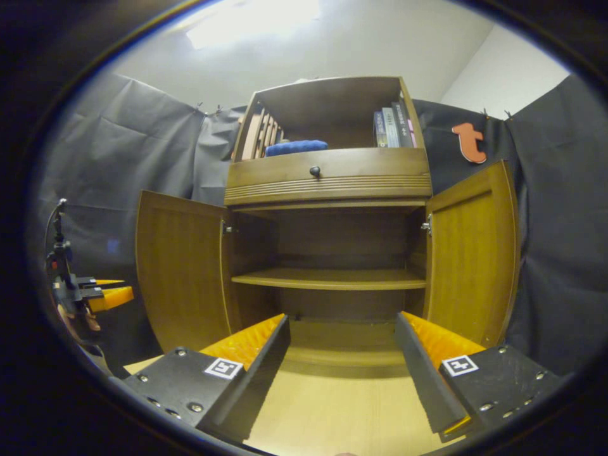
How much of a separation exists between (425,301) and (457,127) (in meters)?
1.060

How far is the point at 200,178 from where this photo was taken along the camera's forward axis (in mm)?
901

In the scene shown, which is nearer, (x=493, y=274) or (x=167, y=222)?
(x=493, y=274)

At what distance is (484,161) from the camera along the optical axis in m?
0.692

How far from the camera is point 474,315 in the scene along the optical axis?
7.54 inches

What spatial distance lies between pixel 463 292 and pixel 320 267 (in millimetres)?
644

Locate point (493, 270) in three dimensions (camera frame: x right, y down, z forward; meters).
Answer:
(0.232, 0.060, 0.165)

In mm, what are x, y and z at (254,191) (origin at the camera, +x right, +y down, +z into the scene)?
(-136, -110, 527)

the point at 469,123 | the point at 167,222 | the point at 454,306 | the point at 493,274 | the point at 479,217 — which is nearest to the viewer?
the point at 493,274

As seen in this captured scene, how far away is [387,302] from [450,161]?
32.87 inches

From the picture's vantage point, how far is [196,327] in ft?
1.301

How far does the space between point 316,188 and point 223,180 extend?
2.008ft

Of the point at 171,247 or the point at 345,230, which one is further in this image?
the point at 345,230

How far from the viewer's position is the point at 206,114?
999 millimetres

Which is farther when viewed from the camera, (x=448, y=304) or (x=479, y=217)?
(x=448, y=304)

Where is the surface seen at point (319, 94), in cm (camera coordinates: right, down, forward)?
(3.1, -61.9, 66.5)

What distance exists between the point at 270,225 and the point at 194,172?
0.536 meters

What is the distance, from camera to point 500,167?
141mm

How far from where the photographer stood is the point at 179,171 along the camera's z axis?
83.5cm

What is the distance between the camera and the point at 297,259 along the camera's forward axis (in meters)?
0.883

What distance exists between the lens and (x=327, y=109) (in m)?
0.771

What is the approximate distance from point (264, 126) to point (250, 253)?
2.025ft

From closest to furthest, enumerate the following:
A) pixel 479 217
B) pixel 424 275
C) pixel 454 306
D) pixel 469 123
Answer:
pixel 479 217, pixel 454 306, pixel 424 275, pixel 469 123
